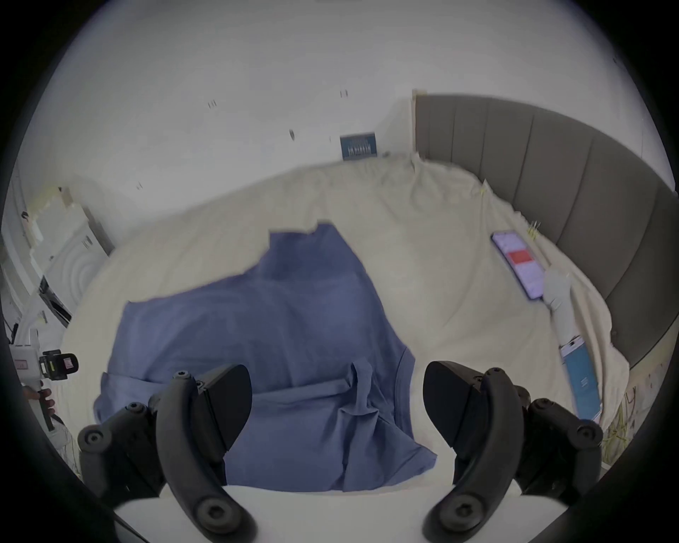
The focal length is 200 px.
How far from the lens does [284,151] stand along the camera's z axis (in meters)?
0.84

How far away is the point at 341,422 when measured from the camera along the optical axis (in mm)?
184

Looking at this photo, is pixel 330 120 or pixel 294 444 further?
pixel 330 120

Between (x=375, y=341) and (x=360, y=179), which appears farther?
(x=360, y=179)

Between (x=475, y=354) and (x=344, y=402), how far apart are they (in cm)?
17.8

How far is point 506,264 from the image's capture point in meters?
0.29

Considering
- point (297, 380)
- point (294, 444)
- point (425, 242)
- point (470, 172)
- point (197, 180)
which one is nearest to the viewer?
point (294, 444)

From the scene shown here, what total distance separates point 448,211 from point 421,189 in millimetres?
126

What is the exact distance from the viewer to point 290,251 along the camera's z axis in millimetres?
357

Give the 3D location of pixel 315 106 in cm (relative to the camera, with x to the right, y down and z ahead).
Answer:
(-10.9, -75.9, 71.1)

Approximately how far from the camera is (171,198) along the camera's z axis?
838 mm

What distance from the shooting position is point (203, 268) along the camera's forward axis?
0.41 metres

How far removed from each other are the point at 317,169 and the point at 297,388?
827mm

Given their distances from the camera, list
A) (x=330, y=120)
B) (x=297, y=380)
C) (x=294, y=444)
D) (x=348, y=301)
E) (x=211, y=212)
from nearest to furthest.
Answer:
(x=294, y=444), (x=297, y=380), (x=348, y=301), (x=211, y=212), (x=330, y=120)

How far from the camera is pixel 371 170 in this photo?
68.6cm

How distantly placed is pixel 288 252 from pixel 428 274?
0.25 metres

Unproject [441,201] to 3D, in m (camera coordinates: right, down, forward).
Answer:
(0.256, -0.179, 0.447)

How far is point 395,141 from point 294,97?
0.55 meters

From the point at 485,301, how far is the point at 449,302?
63 mm

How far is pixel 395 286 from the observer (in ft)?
1.00

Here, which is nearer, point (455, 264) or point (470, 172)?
point (455, 264)

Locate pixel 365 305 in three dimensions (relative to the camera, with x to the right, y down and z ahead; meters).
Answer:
(0.037, 0.048, 0.285)

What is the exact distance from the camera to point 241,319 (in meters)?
0.30
